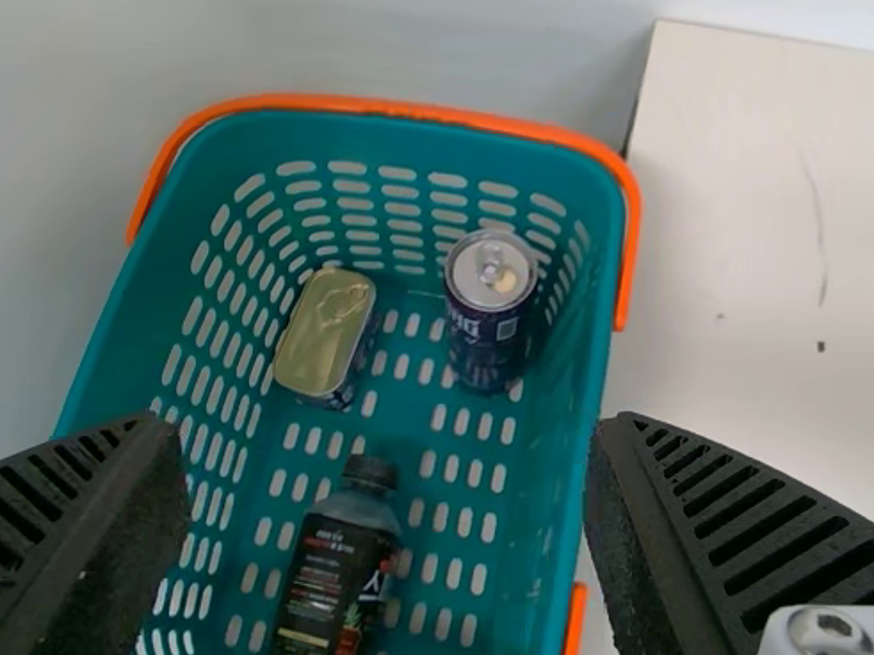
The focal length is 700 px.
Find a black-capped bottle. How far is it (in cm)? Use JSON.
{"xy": [344, 557], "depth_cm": 43.8}
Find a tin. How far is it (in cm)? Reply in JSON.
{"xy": [490, 267], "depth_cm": 41.0}
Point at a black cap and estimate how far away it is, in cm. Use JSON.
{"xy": [367, 469], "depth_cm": 47.1}
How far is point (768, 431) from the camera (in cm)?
37.8
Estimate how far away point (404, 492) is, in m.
0.521
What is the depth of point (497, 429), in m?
0.532
